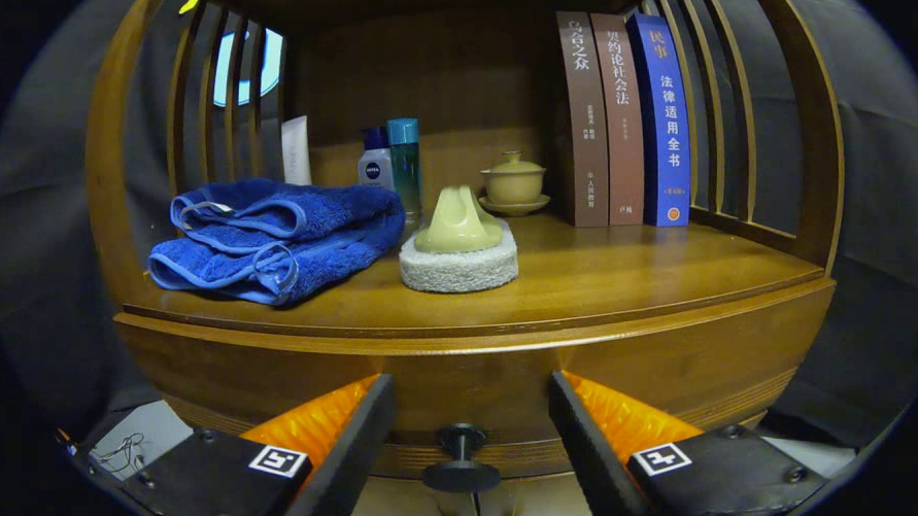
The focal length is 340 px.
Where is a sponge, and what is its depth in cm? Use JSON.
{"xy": [437, 271], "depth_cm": 18.4}
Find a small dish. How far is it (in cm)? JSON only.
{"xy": [510, 209], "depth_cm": 38.8}
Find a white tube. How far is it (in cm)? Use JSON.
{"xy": [295, 127], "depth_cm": 37.1}
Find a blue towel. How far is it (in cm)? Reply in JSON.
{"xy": [281, 240], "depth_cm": 19.5}
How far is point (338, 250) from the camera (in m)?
0.214
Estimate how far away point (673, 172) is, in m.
0.290
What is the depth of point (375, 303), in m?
0.176
